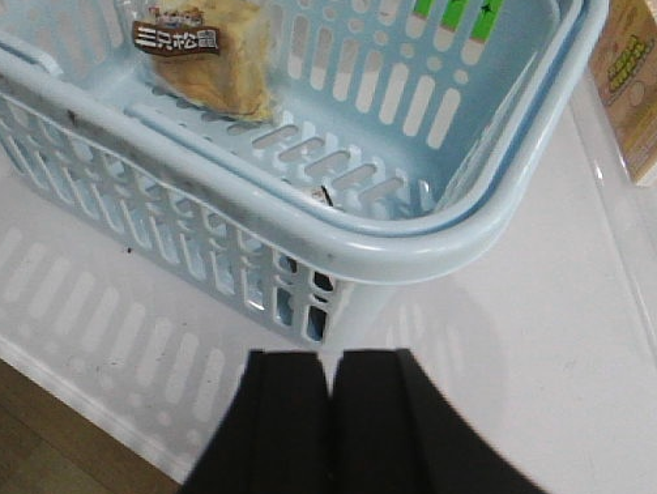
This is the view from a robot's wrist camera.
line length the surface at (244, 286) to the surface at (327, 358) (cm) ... 7.2
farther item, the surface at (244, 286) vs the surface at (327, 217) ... surface at (244, 286)
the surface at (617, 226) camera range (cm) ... 47.3
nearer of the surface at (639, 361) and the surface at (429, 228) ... surface at (429, 228)
